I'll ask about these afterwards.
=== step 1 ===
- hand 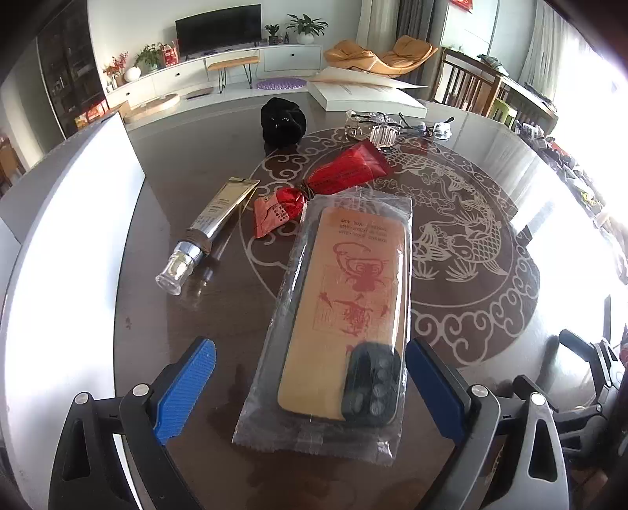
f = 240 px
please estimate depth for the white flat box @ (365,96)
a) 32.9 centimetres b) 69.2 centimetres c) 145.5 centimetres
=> a)
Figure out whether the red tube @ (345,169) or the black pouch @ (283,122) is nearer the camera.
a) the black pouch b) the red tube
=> b)
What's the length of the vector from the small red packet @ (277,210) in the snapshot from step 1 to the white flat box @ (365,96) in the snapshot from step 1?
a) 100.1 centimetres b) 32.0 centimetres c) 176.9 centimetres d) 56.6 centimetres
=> b)
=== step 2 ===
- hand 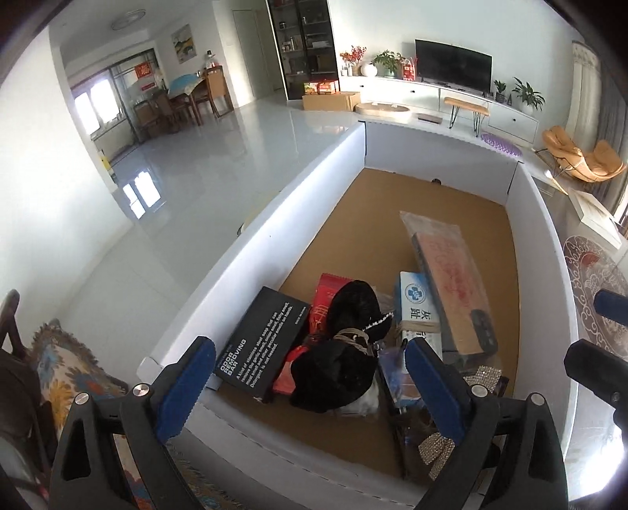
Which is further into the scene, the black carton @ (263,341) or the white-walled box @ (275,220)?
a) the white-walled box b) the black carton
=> a)
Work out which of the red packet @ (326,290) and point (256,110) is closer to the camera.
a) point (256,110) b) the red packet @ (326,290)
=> b)
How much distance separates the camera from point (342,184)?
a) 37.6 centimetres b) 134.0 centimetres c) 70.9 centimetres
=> a)
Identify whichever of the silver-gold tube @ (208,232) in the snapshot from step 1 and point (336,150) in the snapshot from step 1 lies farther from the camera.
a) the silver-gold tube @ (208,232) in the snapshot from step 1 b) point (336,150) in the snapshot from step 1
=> b)
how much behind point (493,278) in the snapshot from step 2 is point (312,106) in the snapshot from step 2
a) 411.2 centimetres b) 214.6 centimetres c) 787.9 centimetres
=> b)
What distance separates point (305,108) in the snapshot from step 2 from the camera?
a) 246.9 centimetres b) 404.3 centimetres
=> a)
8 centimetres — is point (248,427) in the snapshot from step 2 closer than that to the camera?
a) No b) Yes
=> a)
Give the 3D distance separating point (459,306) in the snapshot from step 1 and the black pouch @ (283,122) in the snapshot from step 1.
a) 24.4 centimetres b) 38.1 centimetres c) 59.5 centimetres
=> a)
